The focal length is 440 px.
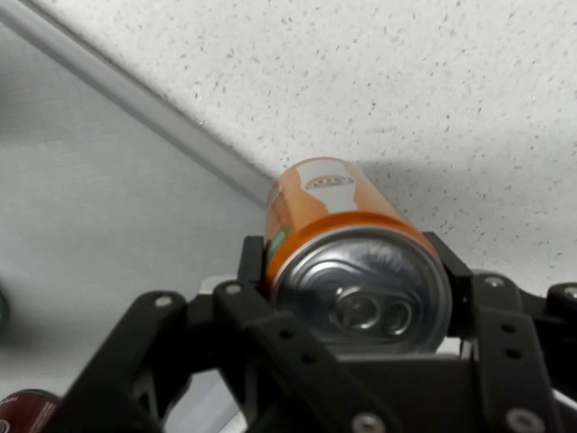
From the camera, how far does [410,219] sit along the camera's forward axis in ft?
0.957

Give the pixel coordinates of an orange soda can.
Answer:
(327, 186)

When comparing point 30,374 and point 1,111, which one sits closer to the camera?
point 1,111

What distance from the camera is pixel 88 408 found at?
79mm

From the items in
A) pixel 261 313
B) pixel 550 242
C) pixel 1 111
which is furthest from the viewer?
pixel 550 242

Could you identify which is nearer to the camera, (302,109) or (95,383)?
(95,383)

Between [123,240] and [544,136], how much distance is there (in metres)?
0.270

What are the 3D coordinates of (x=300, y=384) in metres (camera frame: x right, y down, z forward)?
(0.002, 0.030, 0.079)

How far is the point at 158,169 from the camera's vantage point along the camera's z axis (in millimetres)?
265

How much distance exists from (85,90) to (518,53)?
9.79 inches

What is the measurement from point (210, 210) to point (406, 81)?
141 mm

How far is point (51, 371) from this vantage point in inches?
12.28

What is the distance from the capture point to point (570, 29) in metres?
0.256

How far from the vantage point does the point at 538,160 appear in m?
0.283

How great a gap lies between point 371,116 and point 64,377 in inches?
11.17

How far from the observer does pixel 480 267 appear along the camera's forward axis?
0.308m

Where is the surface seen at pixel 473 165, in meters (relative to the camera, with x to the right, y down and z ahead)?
(0.115, -0.032, 0.281)

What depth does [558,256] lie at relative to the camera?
309mm
